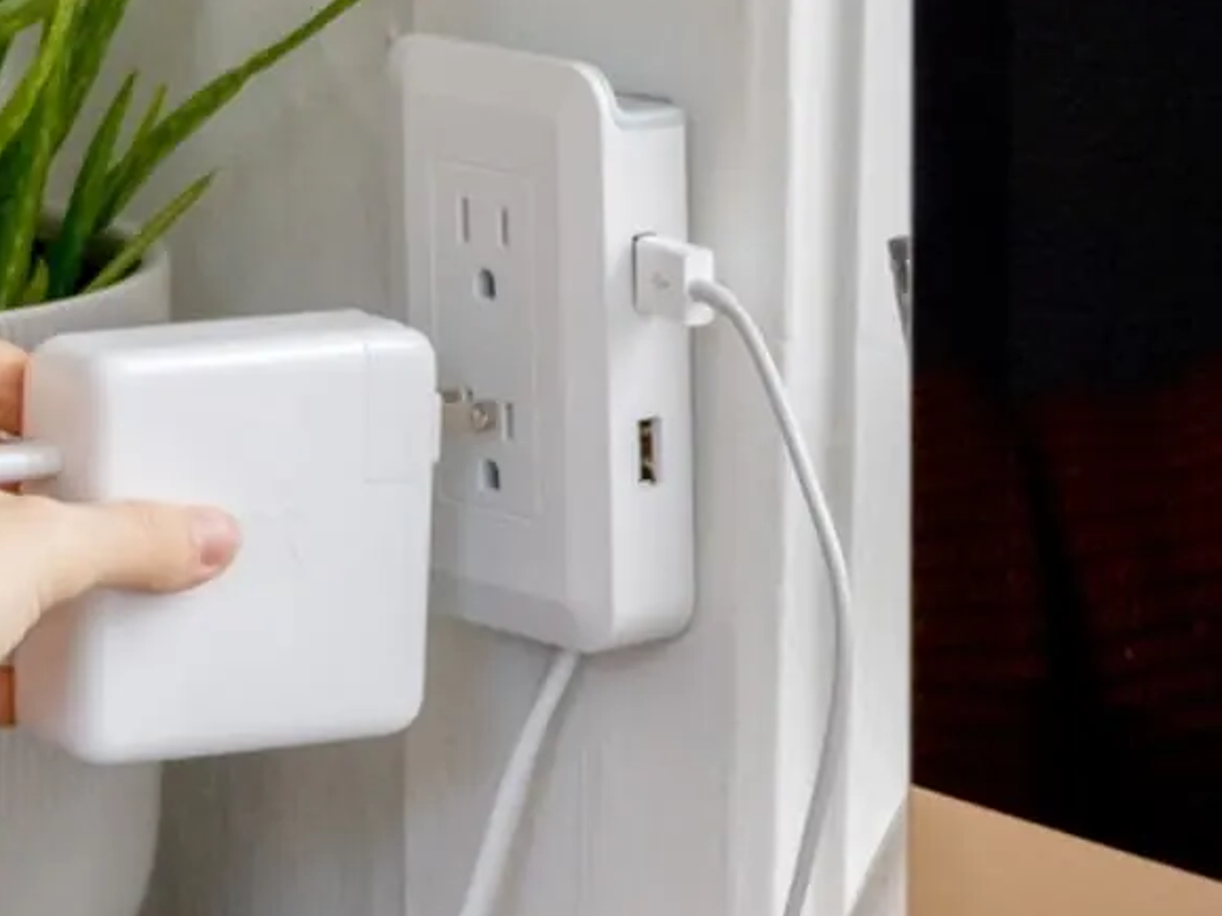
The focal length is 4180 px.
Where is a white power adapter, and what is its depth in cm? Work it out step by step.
Pixel: (549, 342)
Opposite edges: (507, 51), (592, 651)
Span in the image = √((592 − 507)² + (651 − 51)²) = 606 px
Actual span ≈ 12.4 cm
Distance from the camera = focal length × actual span / span in the image = 4180 × 12.4 / 606 = 85.5 cm
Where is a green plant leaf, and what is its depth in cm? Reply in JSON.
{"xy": [39, 5], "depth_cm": 86.0}
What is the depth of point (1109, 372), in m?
0.67
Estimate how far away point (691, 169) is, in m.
0.84
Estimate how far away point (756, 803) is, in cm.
84.1
